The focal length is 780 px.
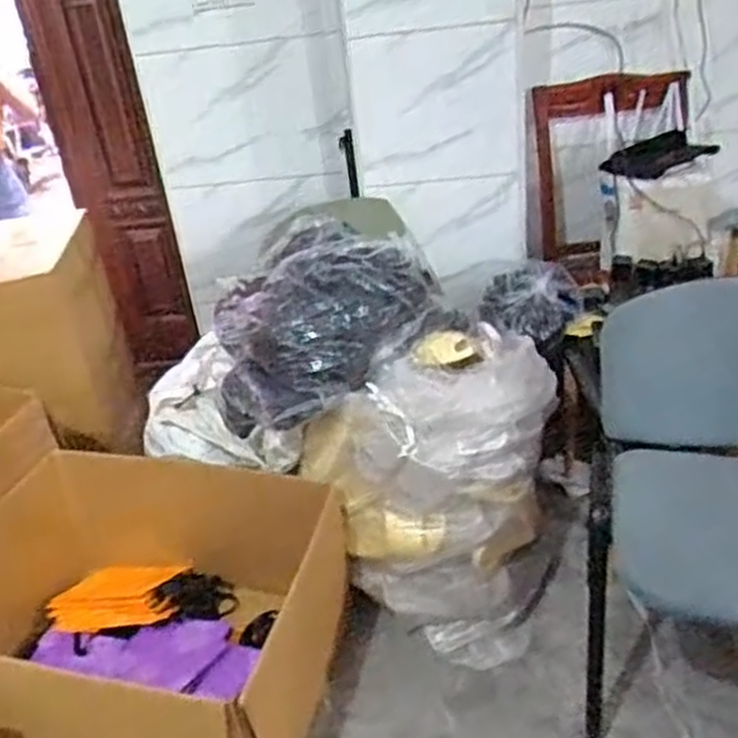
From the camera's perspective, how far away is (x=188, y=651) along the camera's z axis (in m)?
1.569

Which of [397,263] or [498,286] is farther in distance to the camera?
[498,286]

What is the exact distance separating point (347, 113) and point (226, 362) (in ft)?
2.202

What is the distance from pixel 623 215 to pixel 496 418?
0.607 metres

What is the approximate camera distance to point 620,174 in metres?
1.726

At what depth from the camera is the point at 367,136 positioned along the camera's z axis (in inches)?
73.92

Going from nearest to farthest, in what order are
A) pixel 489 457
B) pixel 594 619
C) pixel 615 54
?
pixel 594 619 < pixel 489 457 < pixel 615 54

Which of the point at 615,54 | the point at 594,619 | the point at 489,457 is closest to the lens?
the point at 594,619

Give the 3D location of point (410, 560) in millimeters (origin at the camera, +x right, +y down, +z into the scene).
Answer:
(82, 374, 1541)

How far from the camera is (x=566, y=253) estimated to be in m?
2.022

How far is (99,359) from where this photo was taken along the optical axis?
6.775 ft

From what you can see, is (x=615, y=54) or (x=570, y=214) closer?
(x=615, y=54)

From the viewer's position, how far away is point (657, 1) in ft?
5.625

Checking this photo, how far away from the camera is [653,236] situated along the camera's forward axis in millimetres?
1712

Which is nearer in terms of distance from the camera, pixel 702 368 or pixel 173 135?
pixel 702 368

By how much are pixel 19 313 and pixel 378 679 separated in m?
1.245

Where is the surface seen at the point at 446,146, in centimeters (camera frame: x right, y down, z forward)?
(18.4, -52.6, 184.2)

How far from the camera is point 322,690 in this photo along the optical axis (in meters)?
1.490

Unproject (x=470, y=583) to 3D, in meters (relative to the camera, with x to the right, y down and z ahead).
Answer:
(0.196, 0.415, 1.528)

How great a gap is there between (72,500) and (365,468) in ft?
2.715

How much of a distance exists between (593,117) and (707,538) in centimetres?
99.8

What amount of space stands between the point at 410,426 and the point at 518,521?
27.5cm

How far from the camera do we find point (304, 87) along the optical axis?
192.5cm
